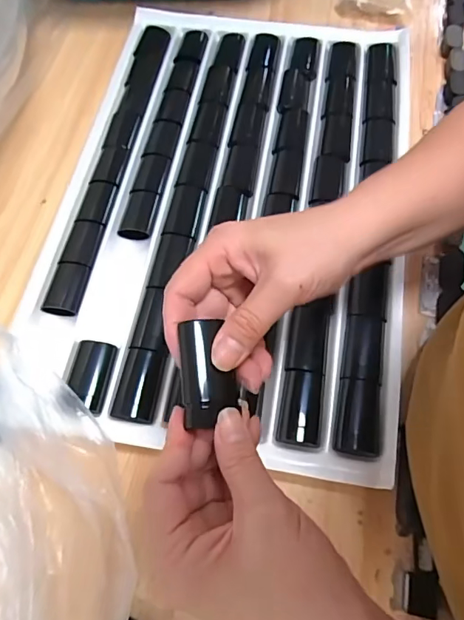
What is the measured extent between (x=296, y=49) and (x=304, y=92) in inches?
2.80

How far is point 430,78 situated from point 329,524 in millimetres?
495

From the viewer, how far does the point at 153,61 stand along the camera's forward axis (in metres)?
0.587

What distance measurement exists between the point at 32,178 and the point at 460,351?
490 mm

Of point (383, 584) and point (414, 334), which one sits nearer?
point (383, 584)

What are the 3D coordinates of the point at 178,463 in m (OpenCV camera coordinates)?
(-0.027, 0.078, 0.249)

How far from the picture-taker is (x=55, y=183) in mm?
558

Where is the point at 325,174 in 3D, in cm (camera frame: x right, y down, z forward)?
(10.1, -14.6, 49.8)

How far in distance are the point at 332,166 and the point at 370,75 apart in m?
0.132

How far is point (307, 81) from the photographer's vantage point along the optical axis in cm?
52.5

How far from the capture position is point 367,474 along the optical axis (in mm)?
356

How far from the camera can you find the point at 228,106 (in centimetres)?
51.9

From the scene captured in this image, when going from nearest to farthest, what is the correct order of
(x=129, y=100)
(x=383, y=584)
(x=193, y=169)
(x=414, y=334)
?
(x=383, y=584) → (x=414, y=334) → (x=193, y=169) → (x=129, y=100)

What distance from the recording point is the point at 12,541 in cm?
34.3

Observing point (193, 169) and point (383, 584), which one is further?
point (193, 169)

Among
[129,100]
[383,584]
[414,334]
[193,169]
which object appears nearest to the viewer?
[383,584]

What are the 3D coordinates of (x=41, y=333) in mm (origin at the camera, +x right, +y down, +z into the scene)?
(-183, 20, 469)

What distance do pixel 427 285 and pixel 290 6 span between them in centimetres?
44.5

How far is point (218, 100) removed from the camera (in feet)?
1.706

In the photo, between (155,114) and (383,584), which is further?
(155,114)

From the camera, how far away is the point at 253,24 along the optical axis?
56.0cm

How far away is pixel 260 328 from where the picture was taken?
263 millimetres
